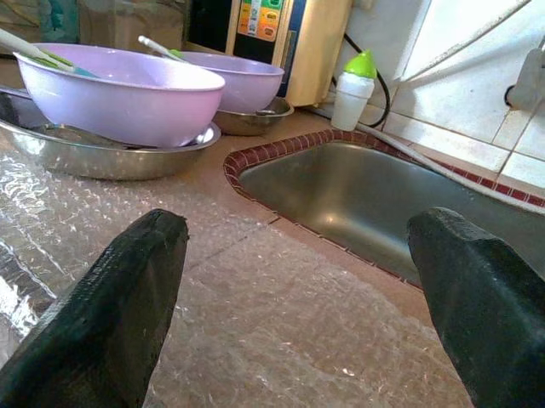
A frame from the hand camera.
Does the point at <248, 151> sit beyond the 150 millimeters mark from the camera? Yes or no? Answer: Yes
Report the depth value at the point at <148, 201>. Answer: 220 millimeters
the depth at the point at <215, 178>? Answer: 275 millimeters
